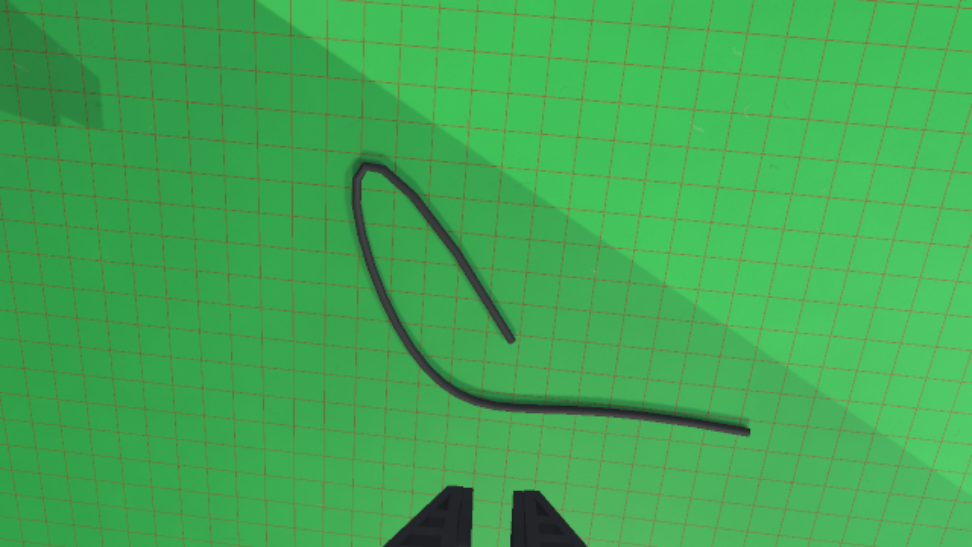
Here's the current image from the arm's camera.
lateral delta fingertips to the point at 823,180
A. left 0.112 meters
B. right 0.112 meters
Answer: B
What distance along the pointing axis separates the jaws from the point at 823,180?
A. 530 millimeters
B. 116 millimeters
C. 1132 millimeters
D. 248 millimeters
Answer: B
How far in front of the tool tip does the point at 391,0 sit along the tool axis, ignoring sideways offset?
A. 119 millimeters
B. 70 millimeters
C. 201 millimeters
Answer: A
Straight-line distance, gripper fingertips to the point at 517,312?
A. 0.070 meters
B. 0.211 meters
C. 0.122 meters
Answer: C
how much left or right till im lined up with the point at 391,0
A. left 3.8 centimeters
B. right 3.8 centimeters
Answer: A
